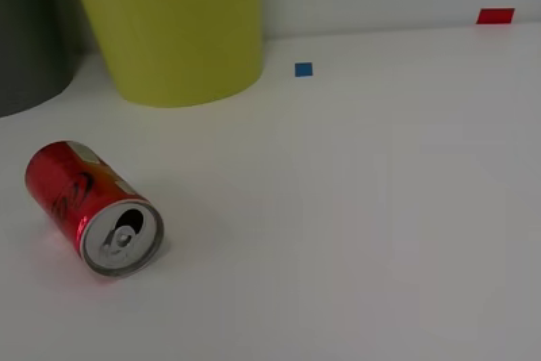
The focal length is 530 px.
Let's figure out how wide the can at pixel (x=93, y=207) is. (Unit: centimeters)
4.7 centimeters.
